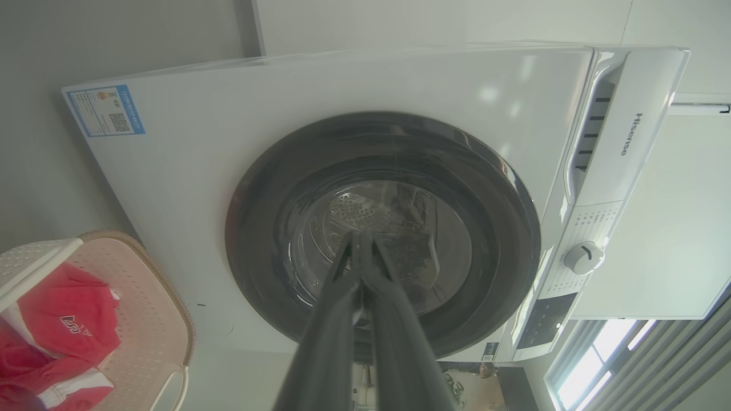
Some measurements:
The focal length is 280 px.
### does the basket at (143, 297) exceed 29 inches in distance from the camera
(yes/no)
no

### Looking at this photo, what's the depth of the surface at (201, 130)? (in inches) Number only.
15

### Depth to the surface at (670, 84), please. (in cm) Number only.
32

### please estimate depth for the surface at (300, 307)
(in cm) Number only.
48

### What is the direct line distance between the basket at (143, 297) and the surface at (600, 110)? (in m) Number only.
0.72

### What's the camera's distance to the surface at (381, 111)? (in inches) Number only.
14

